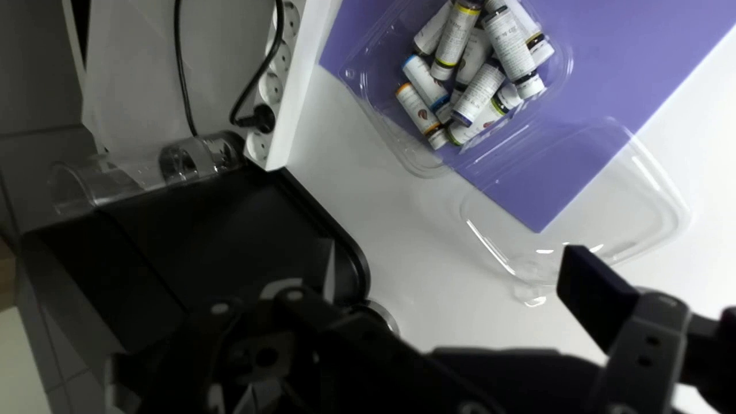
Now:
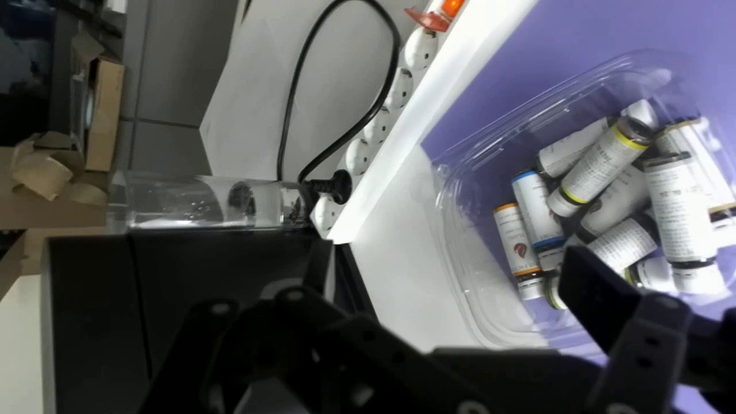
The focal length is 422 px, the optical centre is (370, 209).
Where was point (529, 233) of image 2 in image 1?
[425, 100]
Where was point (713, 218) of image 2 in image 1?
[529, 46]
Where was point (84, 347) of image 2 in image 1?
[115, 300]
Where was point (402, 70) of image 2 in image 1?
[285, 3]
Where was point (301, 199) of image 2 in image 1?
[228, 145]
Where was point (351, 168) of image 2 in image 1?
[267, 100]
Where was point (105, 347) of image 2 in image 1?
[132, 295]
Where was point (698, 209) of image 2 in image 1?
[519, 42]
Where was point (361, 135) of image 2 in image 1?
[268, 69]
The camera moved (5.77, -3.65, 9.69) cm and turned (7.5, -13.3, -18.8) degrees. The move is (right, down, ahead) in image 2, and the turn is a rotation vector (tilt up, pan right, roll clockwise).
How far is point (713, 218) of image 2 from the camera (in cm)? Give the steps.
Same point in image 1: (529, 46)
Lens distortion: small
Without the rotation = (529, 46) rotated by (-7.5, 13.3, 18.8) degrees = (686, 170)
Parallax in y = 170 - 218 = -48 px
Pixels from centre = 170 - 209 = -39 px
Depth = (focal length · move down - pixels from centre · move ahead) / parallax = (422 · (-3.65) - (-39) · 9.69) / (-48) = (-1540.3 - (-377.91)) / (-48) = -1162.39 / (-48) = 24.2 cm
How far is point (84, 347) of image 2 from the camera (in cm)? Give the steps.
Same point in image 1: (115, 300)
Lens distortion: small
Without the rotation = (115, 300) rotated by (-7.5, 13.3, 18.8) degrees = (207, 280)
Parallax in x = 207 - 84 = 123 px
Pixels from centre = 207 - 370 = -163 px
Depth = (focal length · move right - pixels from centre · move ahead) / parallax = (422 · 5.77 - (-163) · 9.69) / 123 = (2434.94 - (-1579.47)) / 123 = 4014.41 / 123 = 32.6 cm
